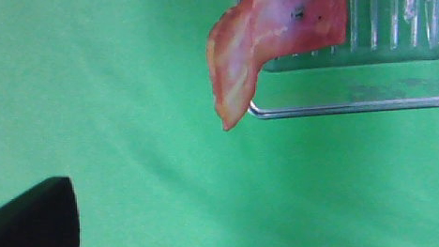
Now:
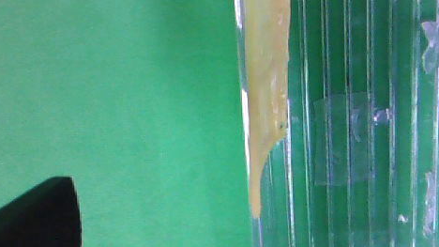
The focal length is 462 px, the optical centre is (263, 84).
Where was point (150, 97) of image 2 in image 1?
out of view
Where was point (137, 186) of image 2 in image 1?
out of view
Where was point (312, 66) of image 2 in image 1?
out of view
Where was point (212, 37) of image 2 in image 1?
out of view
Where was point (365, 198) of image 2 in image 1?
out of view
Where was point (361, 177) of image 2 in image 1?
out of view
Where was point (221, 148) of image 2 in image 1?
out of view
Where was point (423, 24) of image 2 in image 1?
out of view
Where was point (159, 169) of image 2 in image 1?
out of view
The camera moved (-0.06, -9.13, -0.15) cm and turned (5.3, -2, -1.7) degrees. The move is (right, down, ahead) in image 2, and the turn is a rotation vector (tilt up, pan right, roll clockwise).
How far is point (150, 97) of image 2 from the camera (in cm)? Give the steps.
In image 1: out of view, so can't triangulate
Depth by eye ≈ 23.9 cm
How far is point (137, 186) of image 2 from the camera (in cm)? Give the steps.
In image 1: out of view, so can't triangulate
Depth by eye ≈ 25.1 cm
